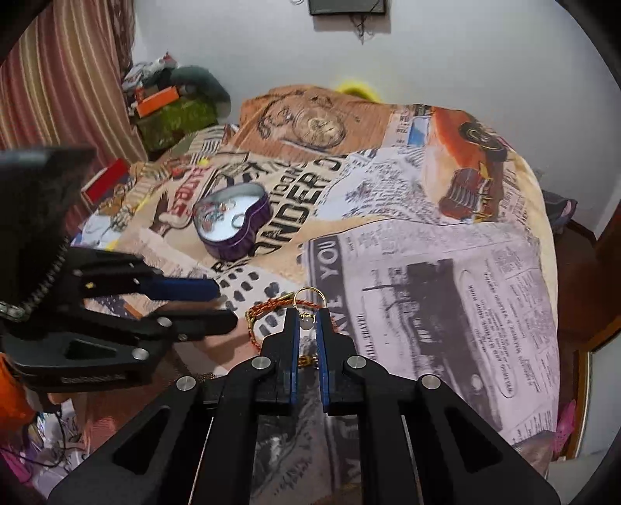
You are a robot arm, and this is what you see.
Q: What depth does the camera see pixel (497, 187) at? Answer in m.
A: 0.356 m
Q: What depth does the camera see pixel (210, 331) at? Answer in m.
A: 0.134 m
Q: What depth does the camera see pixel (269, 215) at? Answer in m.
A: 0.295 m
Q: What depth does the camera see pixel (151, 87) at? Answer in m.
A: 1.013 m
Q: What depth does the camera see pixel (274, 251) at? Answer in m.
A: 0.246 m
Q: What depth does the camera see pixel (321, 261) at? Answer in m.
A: 0.199 m
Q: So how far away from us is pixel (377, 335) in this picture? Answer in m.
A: 0.160 m
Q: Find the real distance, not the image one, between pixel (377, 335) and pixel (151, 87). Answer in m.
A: 1.755 m
